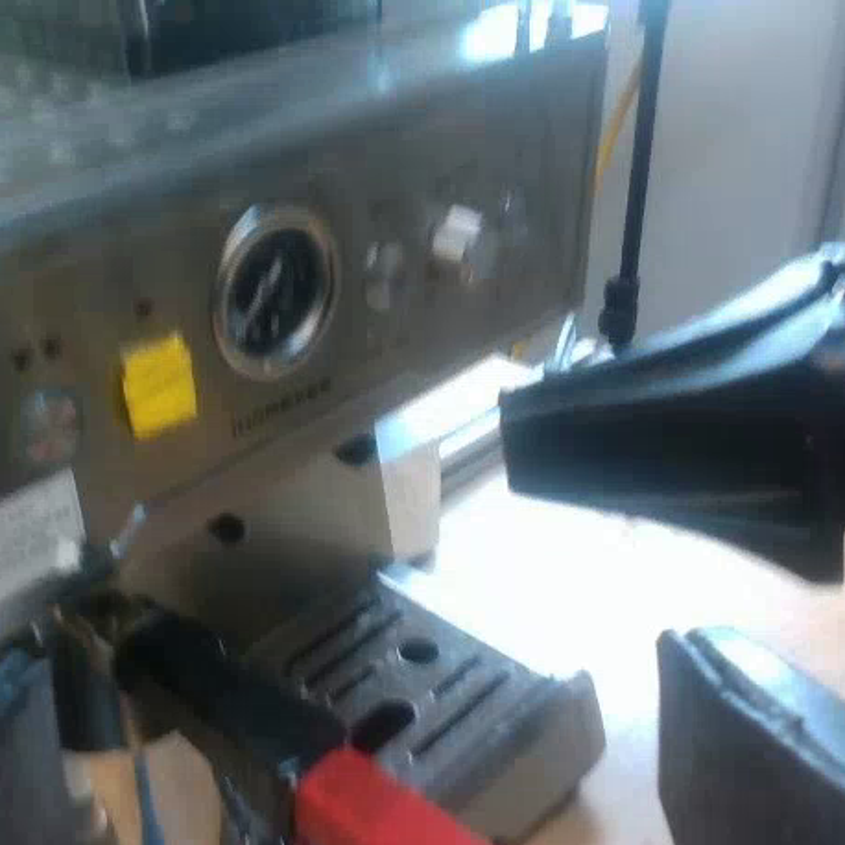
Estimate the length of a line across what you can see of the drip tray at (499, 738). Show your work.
Physical size ≈ 14.2 cm
Edges: (315, 609), (576, 783)
Apparent size = √((576 − 315)² + (783 − 609)²) = 314 px
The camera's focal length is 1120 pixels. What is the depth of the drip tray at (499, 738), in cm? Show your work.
Depth = focal length × physical size / apparent size = 1120 × 14.2 / 314 = 50.6 cm
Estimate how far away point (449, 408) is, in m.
0.777
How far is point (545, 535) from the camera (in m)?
0.682
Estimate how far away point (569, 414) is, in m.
0.247
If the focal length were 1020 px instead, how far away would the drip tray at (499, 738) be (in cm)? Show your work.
Depth = focal length × physical size / apparent size = 1020 × 14.2 / 314 = 46.1 cm
